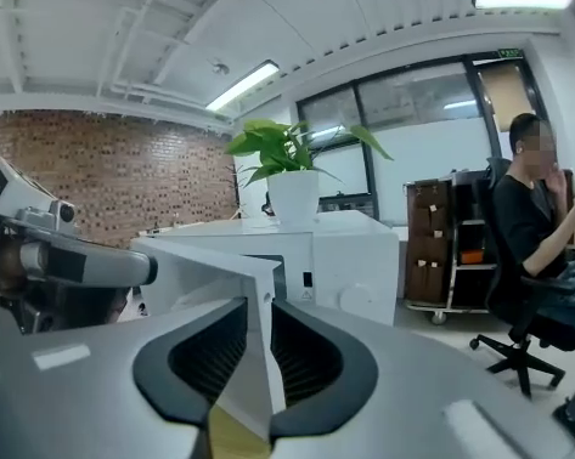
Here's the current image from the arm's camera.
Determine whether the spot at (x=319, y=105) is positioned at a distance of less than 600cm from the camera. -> Yes
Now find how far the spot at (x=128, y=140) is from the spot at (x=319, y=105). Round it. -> About 276cm apart.
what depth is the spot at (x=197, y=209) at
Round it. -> Looks like 263cm.
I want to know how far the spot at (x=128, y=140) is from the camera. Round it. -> 169cm.
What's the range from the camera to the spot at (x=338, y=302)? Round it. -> It's 21cm away.
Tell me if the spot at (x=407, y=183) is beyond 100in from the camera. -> No
